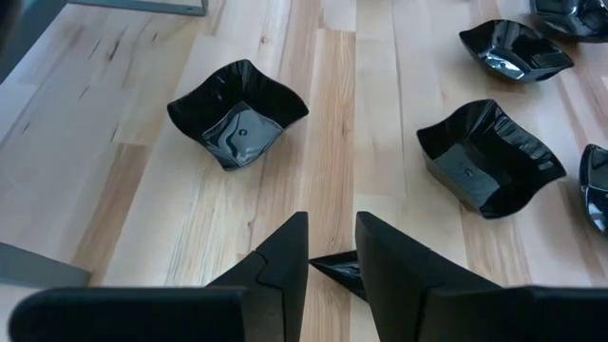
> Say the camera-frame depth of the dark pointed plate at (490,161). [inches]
10 inches.
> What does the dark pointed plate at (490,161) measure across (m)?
0.09 metres.
